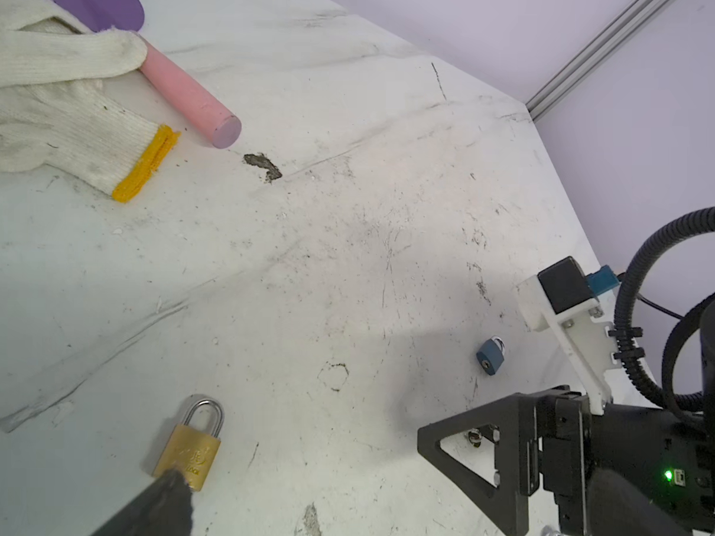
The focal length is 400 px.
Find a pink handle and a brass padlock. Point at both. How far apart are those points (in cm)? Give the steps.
Pink handle: pixel (174, 83), depth ≈ 27.9 cm
Brass padlock: pixel (189, 450), depth ≈ 20.6 cm
Offset across the image ≈ 21.4 cm
Depth offset = 27.9 - 20.6 = 7.3 cm
Straight-line distance = √(offset across the image² + depth offset²) = √(21.4² + 7.3²) = 22.6 cm
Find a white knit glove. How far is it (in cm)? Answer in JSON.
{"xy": [20, 110], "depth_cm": 22.6}
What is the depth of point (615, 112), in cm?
73.0
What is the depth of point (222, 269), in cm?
27.0
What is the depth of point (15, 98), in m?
0.226
